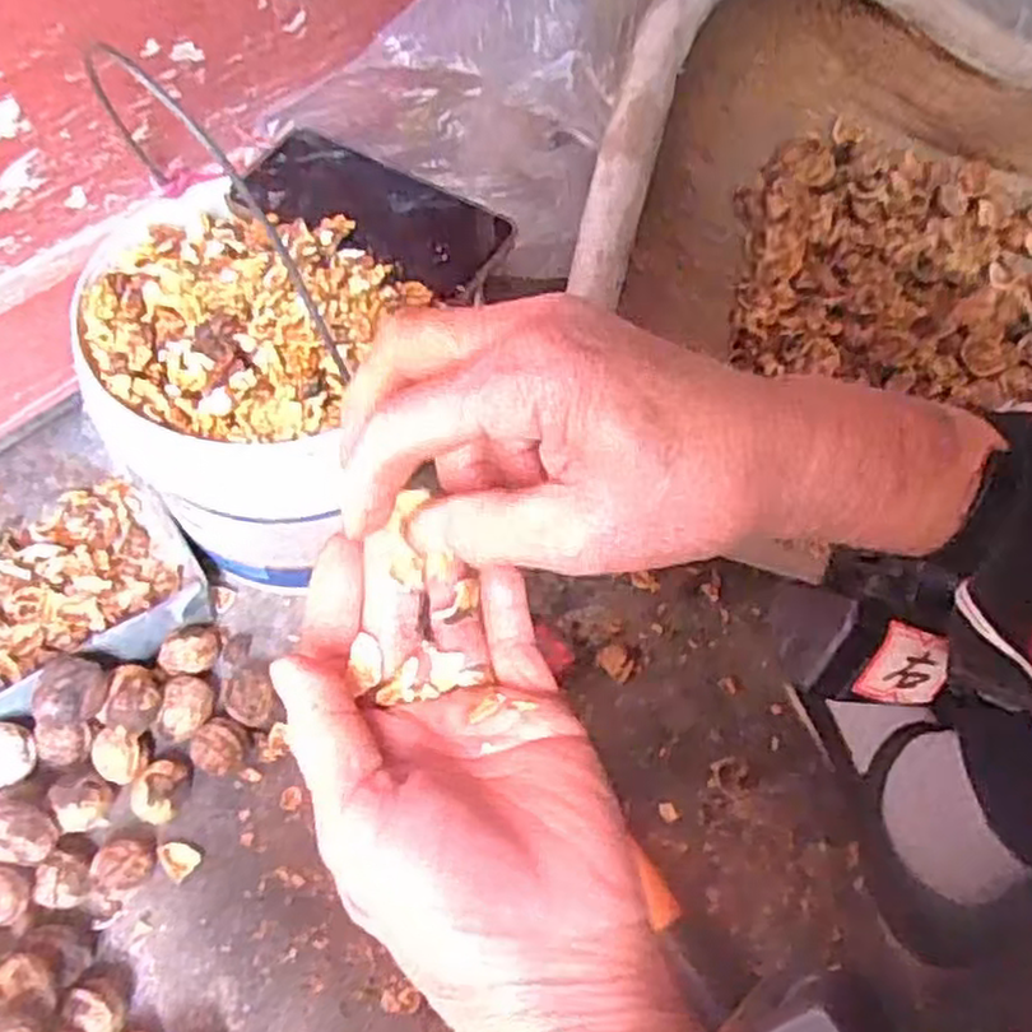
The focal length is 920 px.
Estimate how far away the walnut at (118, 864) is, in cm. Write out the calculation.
Endpoints: (90, 866), (155, 866)
Real size: about 3.4 cm
Size in the image = 155 - 90 = 65 px
Distance from the camera = focal length * real size / size in the image = 920 * 3.4 / 65 = 48.1 cm
